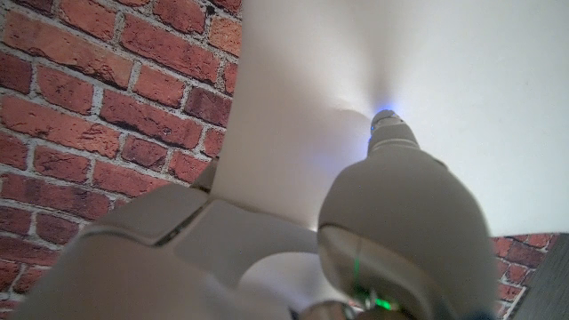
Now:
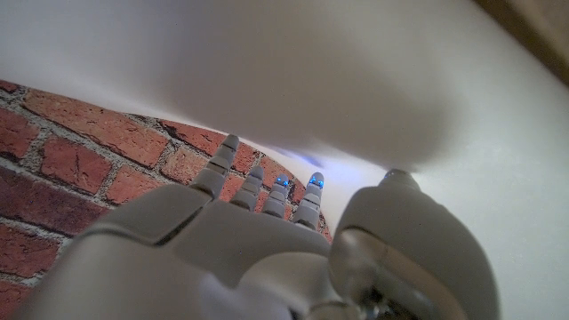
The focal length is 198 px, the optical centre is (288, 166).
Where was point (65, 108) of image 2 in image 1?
[231, 38]
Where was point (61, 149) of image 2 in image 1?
[234, 72]
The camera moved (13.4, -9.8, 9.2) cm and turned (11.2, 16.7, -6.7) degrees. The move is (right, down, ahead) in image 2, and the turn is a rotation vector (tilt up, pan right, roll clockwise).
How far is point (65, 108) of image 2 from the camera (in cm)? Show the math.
Same point in image 1: (231, 38)
Lens distortion: small, but non-square pixels can throw off triangulation
Estimated depth ≈ 30.2 cm
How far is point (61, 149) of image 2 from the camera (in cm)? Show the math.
Same point in image 1: (234, 72)
Lens distortion: small, but non-square pixels can throw off triangulation
Estimated depth ≈ 30.3 cm
